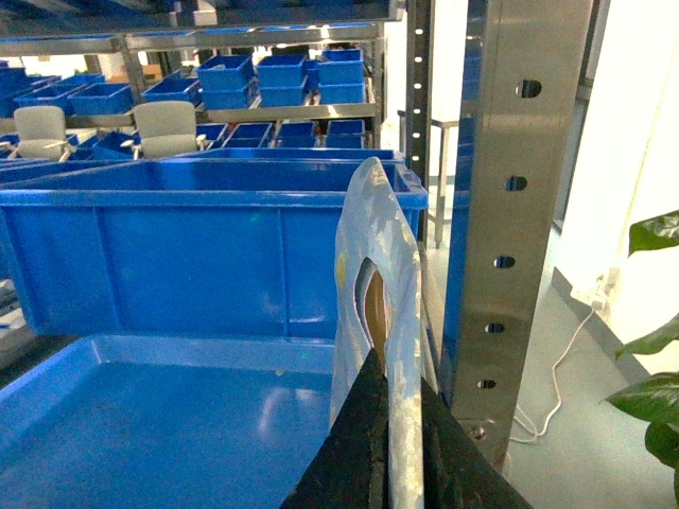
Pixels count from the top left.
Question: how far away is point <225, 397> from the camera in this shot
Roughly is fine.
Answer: roughly 407 mm

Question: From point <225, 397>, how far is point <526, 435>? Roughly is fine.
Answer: roughly 1181 mm

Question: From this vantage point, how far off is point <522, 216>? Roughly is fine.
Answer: roughly 241 mm

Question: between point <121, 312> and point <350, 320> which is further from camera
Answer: point <121, 312>

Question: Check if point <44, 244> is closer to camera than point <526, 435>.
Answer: yep

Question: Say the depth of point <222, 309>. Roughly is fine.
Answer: roughly 452 mm

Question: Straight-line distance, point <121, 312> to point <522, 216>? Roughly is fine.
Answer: roughly 420 mm

